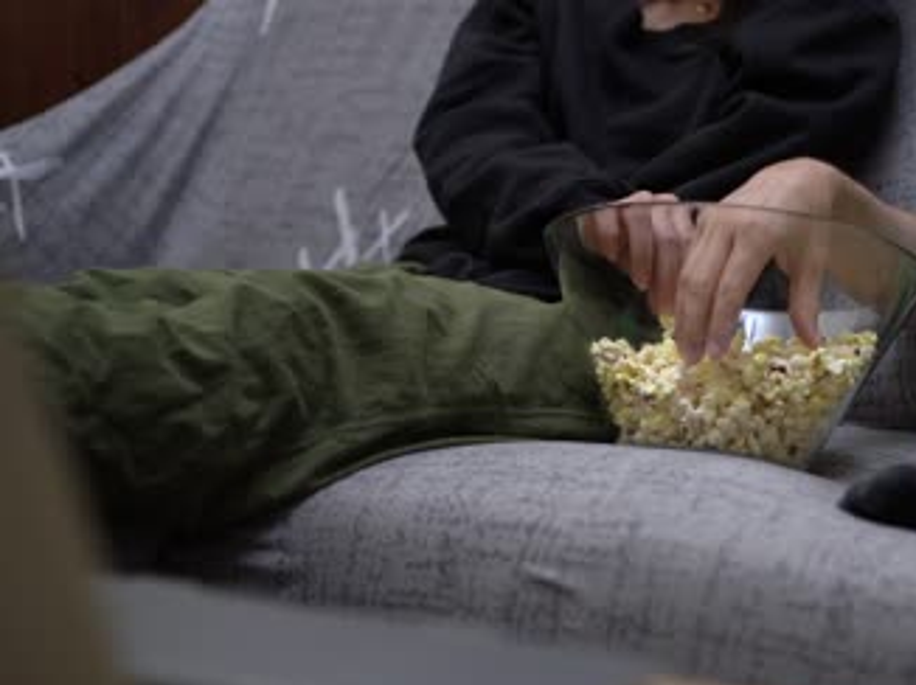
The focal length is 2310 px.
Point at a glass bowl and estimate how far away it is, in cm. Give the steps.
Location: (765, 341)
Opposite edges: (563, 298), (889, 346)
Size in the image = √((889 - 563)² + (346 - 298)²) = 330 px
Real size ≈ 22.0 cm
Depth = focal length · real size / size in the image = 2310 · 22.0 / 330 = 154.0 cm
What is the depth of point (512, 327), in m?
1.60
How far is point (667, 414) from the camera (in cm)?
154.8
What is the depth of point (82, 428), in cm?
132.6
